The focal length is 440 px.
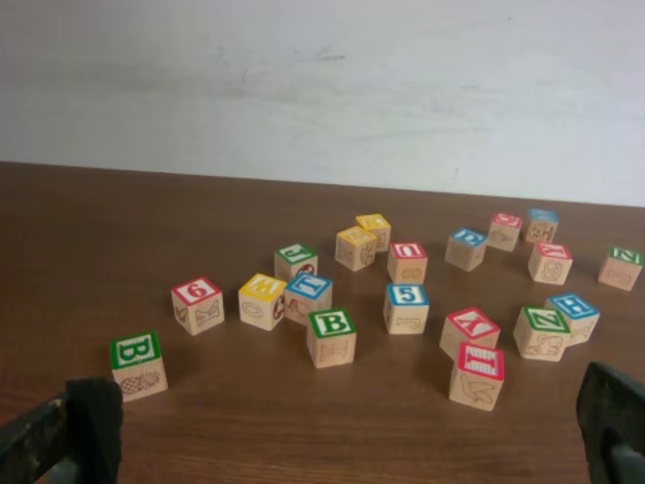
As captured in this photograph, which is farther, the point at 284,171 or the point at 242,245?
the point at 284,171

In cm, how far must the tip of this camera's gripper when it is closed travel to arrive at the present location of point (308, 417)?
21.0

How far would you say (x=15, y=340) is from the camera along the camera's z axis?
33.9 centimetres

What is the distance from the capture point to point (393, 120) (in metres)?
0.576

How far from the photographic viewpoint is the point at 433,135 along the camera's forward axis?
0.581 meters

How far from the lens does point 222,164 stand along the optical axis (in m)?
0.631

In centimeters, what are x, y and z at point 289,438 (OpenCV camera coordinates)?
(-2.1, 12.4, 27.4)

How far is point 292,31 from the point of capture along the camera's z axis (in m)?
0.533

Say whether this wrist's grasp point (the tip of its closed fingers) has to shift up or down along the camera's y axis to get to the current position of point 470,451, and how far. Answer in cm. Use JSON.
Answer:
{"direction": "down", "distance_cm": 9.8}

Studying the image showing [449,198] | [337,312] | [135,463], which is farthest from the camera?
[449,198]

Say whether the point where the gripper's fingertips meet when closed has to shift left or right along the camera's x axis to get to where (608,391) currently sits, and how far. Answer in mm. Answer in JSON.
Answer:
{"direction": "right", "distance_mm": 50}

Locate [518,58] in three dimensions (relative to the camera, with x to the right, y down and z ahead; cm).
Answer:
(23.9, -22.4, 52.3)

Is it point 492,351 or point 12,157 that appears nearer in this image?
point 492,351

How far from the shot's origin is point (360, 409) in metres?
0.296

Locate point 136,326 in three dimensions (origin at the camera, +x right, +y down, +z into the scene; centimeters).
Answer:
(-15.1, 6.8, 35.9)

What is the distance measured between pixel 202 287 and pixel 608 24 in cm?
53.9

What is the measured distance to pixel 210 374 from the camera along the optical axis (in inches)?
12.50

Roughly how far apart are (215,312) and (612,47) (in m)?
0.544

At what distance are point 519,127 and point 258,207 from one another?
0.357 meters

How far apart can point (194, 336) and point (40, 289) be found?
159 mm

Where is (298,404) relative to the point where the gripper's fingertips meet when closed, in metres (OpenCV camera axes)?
(-0.018, 0.077, 0.203)

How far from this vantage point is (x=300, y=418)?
0.942 ft

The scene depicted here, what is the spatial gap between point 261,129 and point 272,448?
43.7 centimetres

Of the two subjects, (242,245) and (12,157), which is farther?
(12,157)

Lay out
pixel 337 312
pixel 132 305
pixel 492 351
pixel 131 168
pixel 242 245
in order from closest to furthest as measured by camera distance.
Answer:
pixel 492 351, pixel 337 312, pixel 132 305, pixel 242 245, pixel 131 168

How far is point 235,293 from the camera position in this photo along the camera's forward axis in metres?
0.400

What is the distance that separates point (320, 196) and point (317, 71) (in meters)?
0.159
